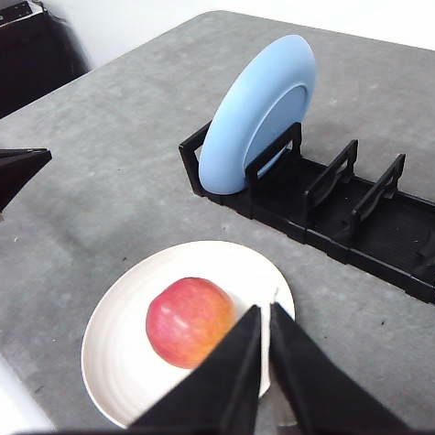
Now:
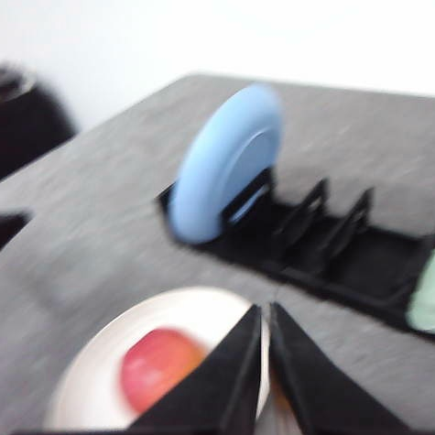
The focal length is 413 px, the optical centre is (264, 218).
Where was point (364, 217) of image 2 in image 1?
[392, 183]
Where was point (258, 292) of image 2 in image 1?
[280, 249]
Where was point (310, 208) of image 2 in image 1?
[337, 170]
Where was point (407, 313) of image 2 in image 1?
[433, 285]
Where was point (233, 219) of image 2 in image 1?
[257, 174]
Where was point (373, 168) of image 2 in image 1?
[403, 131]
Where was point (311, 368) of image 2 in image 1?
on the gripper
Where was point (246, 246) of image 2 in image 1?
[270, 202]
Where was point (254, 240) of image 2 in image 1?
[278, 196]
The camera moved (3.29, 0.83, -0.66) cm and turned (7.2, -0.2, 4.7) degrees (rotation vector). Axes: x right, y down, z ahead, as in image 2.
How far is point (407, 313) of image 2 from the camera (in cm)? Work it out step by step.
Match in image 1: (433, 285)
Lens distortion: small
Without the rotation = (433, 285) rotated by (-7.2, 0.2, -4.7) degrees = (446, 325)
Shift in x = 446 - 407 = 39 px
Pixels from centre = 446 - 264 = 182 px
Depth = (focal length * move right - pixels from centre * move ahead) / shift = (413 * 3.29 - 182 * (-0.66)) / 39 = (1358.77 - (-120.12)) / 39 = 1478.89 / 39 = 37.9 cm
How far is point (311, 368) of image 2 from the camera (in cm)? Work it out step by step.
Match in image 1: it moves with the camera, so can't triangulate
Estimated depth: about 8.7 cm
